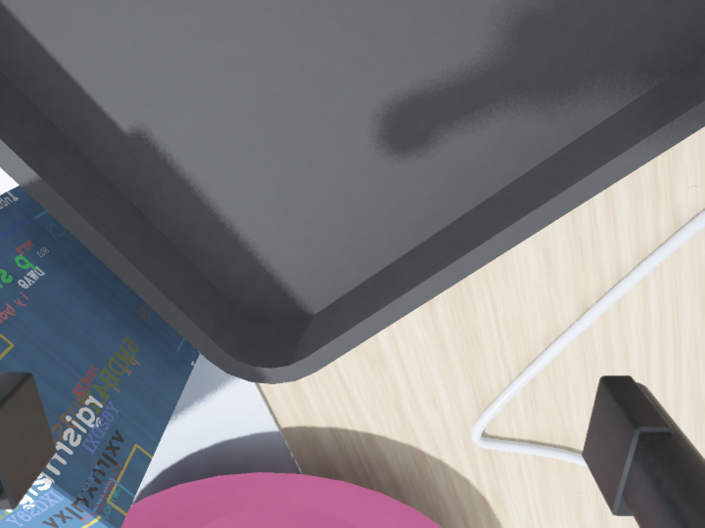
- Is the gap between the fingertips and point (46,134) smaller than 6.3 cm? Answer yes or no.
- no
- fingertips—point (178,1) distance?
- 14.9 cm
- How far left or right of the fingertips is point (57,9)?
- left 9.5 cm
